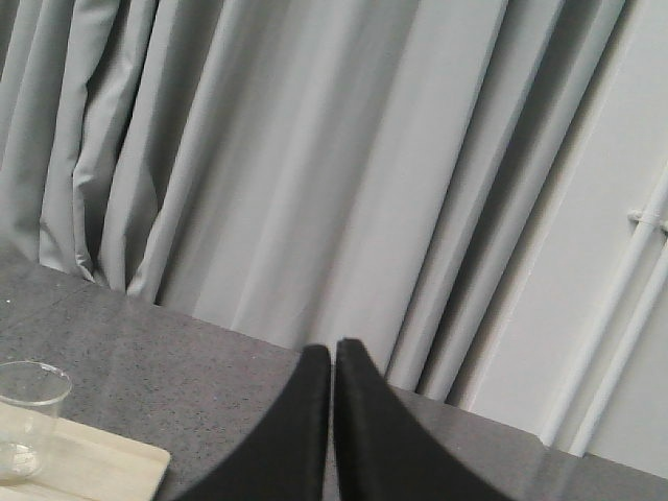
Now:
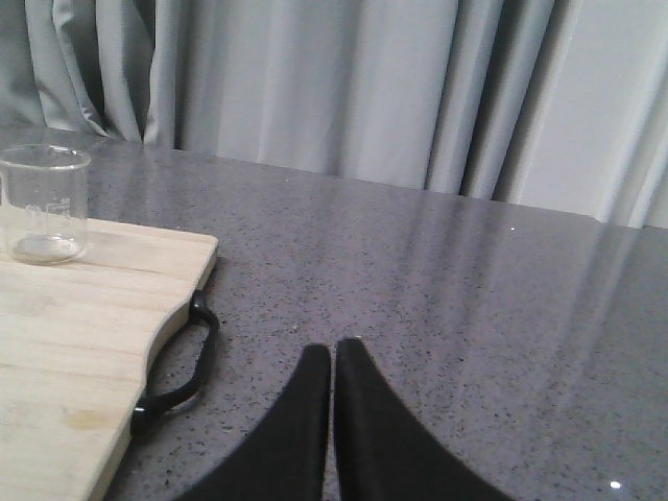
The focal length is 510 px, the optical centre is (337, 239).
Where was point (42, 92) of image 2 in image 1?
[43, 231]
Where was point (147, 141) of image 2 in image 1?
[130, 293]
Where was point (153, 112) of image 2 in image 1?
[143, 269]
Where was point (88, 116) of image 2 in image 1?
[80, 262]
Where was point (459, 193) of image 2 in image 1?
[416, 391]
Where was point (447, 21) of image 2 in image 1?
[422, 241]
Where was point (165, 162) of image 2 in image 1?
[142, 323]
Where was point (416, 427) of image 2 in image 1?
on the gripper
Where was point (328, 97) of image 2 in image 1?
[307, 283]
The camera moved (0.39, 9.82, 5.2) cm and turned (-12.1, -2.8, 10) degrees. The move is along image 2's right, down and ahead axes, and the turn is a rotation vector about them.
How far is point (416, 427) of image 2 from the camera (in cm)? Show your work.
Same point in image 1: it moves with the camera, so can't triangulate
Estimated depth ≈ 8.0 cm
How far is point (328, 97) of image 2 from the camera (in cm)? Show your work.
Same point in image 1: (307, 283)
Lens distortion: small
Without the rotation = (307, 283) rotated by (12.1, 2.8, -10) degrees = (331, 178)
Parallax in y = 178 - 97 = 81 px
Pixels from centre = 178 - 239 = -61 px
Depth = (focal length × move down - pixels from centre × move ahead) / parallax = (510 × 9.82 - (-61) × 5.2) / 81 = (5008.2 - (-317.2)) / 81 = 5325.4 / 81 = 65.7 cm
